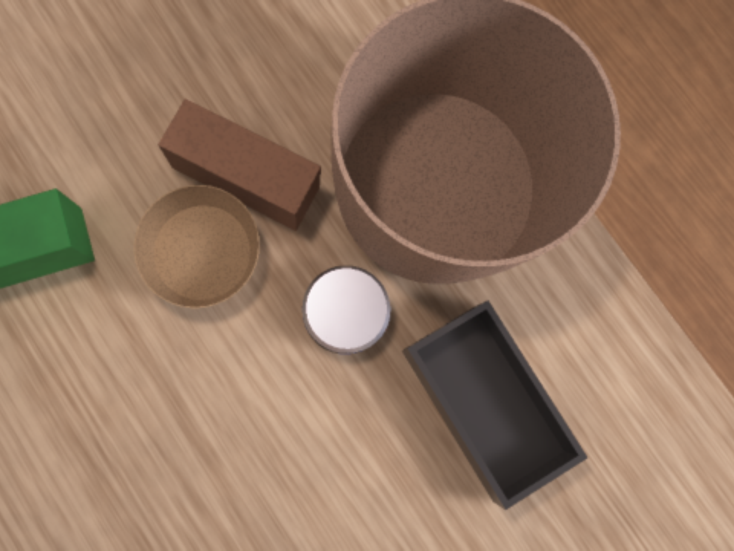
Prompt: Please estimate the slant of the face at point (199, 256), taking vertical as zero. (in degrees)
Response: About 90 deg.

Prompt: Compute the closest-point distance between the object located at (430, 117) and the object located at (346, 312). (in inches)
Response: About 0.5 in.

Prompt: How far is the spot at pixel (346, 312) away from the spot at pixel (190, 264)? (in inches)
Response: About 6.5 in.

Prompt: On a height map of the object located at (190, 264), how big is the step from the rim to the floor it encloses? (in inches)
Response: About 1.3 in.

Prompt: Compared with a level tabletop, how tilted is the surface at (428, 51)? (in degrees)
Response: About 86 deg.

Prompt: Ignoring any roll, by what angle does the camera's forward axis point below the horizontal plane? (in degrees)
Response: About 79 deg.

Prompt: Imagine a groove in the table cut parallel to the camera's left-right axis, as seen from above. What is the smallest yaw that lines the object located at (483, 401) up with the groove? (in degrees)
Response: About 59 deg.

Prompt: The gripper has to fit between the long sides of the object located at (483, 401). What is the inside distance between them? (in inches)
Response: About 3.1 in.

